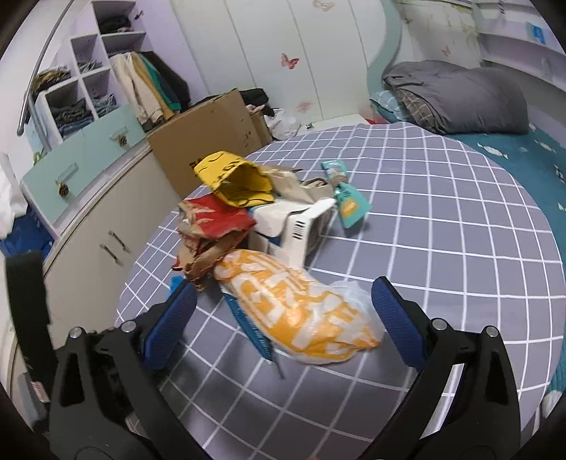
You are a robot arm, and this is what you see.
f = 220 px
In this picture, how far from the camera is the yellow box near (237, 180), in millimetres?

~217 millimetres

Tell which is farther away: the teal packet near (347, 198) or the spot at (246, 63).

the spot at (246, 63)

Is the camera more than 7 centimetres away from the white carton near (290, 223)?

yes

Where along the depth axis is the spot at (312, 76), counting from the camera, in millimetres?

~1278 millimetres

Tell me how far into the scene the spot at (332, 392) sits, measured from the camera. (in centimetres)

~10.5 centimetres

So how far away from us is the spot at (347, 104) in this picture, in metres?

~1.390 metres

